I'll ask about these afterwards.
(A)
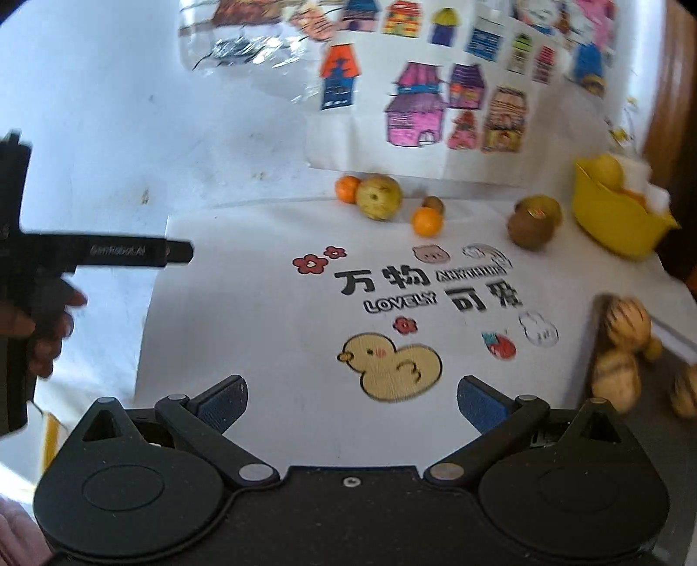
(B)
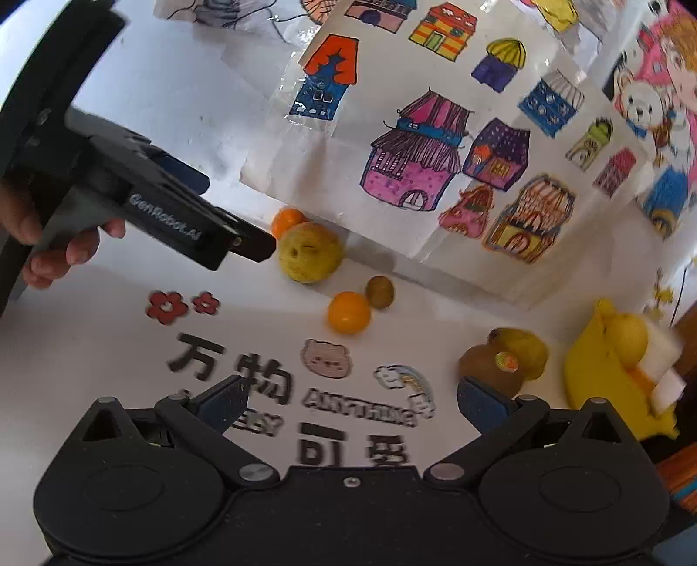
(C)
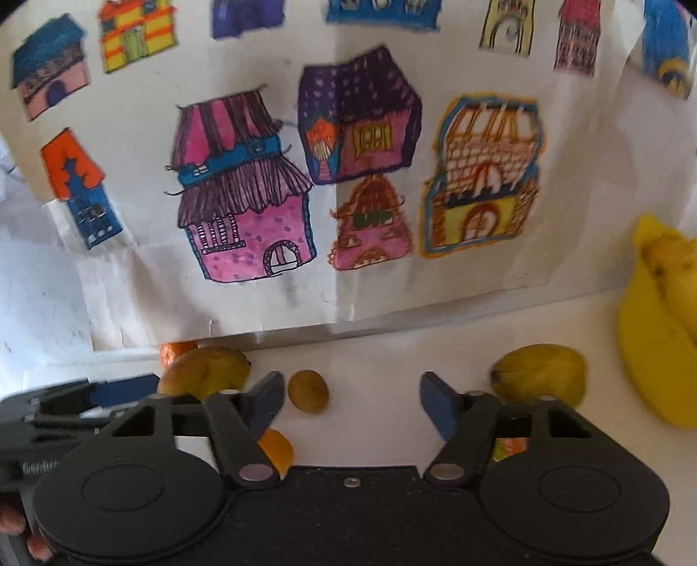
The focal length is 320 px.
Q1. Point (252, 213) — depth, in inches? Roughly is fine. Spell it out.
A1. six inches

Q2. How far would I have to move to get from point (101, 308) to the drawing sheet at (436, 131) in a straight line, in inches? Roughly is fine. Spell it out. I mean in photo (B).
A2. eleven inches

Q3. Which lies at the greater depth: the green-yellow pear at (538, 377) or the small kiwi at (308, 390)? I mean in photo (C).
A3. the small kiwi

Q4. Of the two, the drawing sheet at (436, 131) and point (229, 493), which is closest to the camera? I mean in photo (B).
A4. point (229, 493)

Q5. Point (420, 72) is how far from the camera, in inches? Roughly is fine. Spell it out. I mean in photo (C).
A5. five inches

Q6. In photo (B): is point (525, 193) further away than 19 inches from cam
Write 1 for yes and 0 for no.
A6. 0

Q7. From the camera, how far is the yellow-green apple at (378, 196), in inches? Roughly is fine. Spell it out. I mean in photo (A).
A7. thirteen inches

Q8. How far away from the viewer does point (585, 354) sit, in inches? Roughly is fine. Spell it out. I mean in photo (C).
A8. nine inches

